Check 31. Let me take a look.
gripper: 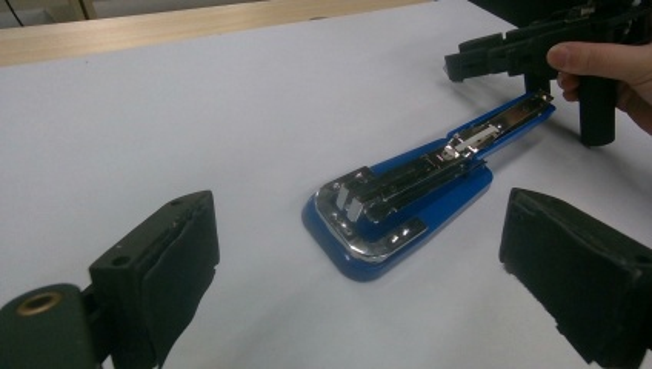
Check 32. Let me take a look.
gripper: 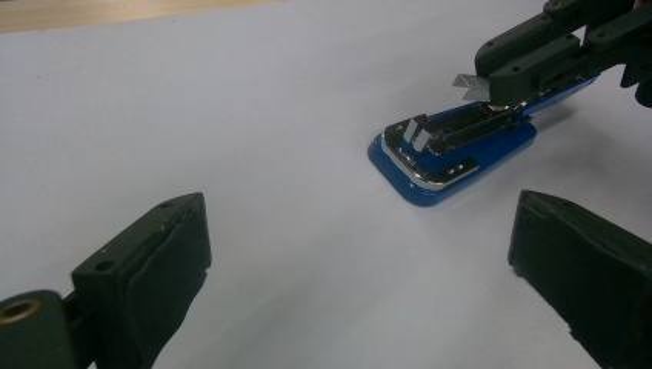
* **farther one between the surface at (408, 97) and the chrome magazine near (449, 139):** surface at (408, 97)
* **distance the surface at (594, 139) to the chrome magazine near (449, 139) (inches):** 7
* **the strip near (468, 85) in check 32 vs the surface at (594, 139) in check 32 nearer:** strip near (468, 85) in check 32
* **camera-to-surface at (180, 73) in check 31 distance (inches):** 10
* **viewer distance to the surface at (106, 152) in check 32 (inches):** 7
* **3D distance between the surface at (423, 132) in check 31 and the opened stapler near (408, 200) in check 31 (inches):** 4
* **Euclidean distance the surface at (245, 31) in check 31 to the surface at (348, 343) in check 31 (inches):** 11
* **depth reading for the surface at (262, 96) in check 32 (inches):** 9
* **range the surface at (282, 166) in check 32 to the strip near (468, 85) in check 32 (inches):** 4
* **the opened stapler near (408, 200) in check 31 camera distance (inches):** 7
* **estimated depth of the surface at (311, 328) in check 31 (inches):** 6
